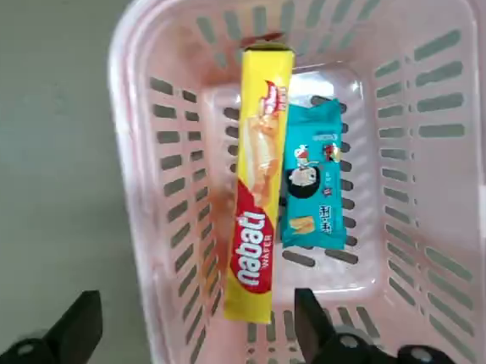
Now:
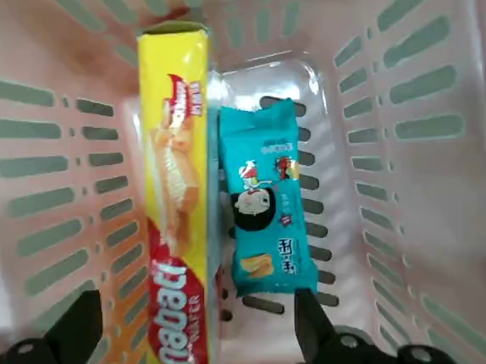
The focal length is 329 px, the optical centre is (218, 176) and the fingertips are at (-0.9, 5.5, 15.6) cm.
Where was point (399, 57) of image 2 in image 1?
[426, 80]
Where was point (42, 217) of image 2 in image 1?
[171, 172]
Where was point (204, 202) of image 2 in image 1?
[280, 171]
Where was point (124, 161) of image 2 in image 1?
[201, 138]
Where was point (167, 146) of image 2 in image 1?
[259, 130]
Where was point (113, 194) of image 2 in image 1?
[197, 162]
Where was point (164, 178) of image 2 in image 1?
[255, 152]
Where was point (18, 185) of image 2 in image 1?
[162, 149]
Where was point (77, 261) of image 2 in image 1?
[184, 207]
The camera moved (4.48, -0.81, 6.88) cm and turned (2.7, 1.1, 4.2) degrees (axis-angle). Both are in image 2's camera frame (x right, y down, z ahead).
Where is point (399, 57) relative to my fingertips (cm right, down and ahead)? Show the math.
Match in image 1: (426, 80)
Lens distortion: small
With the camera's turn undone = (426, 80) rotated by (-2.7, -1.1, -4.2) degrees = (408, 83)
Disparity in y = 83 − 57 = 26 px
Pixels from centre = 83 − 176 = -93 px
Depth = (focal length × move down − pixels from centre × move ahead) ÷ disparity = (329 × (-0.81) − (-93) × 6.88) ÷ 26 = (-266.49 − (-639.84)) ÷ 26 = 373.35 ÷ 26 = 14.4 cm
Right of the camera = (x − centre x) × depth ÷ focal length = (399 − 218) × 14.4 ÷ 329 = 7.9 cm
Down from the camera = (y − centre y) × depth ÷ focal length = (57 − 176) × 14.4 ÷ 329 = -5.2 cm
From the fingertips = (right, down, depth) − fingertips = (7.9, -5.2, 14.4) − (-0.9, 5.5, 15.6) = (8.8, -10.7, -1.2) cm
Between the fingers? no
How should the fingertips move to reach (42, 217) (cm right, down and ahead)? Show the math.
Match in image 1: (171, 172)
Lens distortion: small
With the camera's turn undone = (171, 172) rotated by (-2.7, -1.1, -4.2) degrees = (165, 191)
Disparity in x = 165 − 42 = 123 px
Pixels from centre = 165 − 218 = -53 px
Depth = (focal length × move right − pixels from centre × move ahead) ÷ disparity = (329 × 4.48 − (-53) × 6.88) ÷ 123 = (1473.92 − (-364.64)) ÷ 123 = 1838.56 ÷ 123 = 14.9 cm
Right of the camera = (x − centre x) × depth ÷ focal length = (42 − 218) × 14.9 ÷ 329 = -8.0 cm
Down from the camera = (y − centre y) × depth ÷ focal length = (217 − 176) × 14.9 ÷ 329 = 1.9 cm
From the fingertips = (right, down, depth) − fingertips = (-8.0, 1.9, 14.9) − (-0.9, 5.5, 15.6) = (-7.1, -3.6, -0.7) cm
Between the fingers? no
